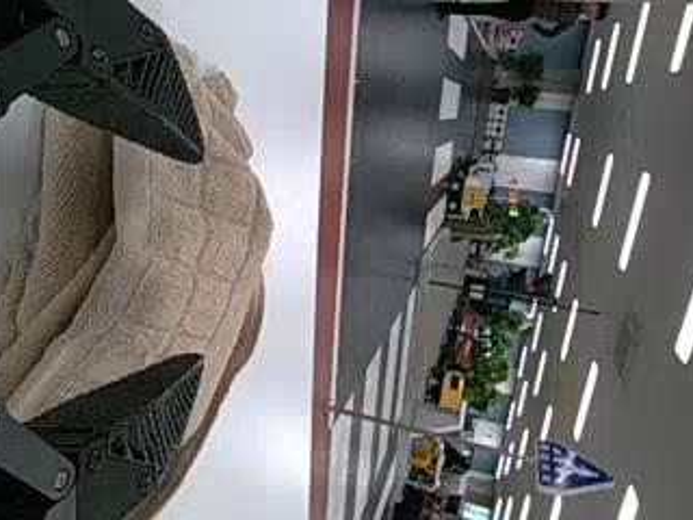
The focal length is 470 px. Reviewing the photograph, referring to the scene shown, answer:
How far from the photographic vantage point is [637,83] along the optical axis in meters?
6.69

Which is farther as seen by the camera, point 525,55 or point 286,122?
point 525,55

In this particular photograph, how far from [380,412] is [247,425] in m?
5.40

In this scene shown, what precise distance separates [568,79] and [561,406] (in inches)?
377.91

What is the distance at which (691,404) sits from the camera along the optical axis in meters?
3.42

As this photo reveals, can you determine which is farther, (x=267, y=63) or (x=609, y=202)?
(x=609, y=202)

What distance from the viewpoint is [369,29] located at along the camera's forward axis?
3093mm

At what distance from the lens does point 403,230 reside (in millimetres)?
5311

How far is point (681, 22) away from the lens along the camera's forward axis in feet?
17.17

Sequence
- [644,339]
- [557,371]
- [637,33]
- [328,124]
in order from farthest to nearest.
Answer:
1. [557,371]
2. [637,33]
3. [644,339]
4. [328,124]

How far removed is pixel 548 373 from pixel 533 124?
7.90 m

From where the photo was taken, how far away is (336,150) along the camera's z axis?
2976mm

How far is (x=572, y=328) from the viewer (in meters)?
8.16

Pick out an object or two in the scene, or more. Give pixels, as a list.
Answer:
- towel [174,250]

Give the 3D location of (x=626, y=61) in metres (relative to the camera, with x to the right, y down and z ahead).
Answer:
(4.761, -3.370, 7.569)

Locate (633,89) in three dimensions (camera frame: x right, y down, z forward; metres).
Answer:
(4.388, -2.605, 6.817)

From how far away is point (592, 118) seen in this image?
396.92 inches

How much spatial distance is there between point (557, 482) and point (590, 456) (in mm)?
3701
